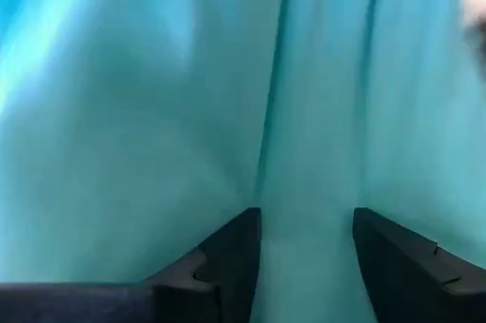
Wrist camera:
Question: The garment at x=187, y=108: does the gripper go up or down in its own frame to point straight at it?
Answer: up

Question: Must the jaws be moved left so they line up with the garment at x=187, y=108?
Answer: Yes.

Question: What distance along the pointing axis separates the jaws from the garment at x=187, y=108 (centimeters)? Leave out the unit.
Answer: 1.4

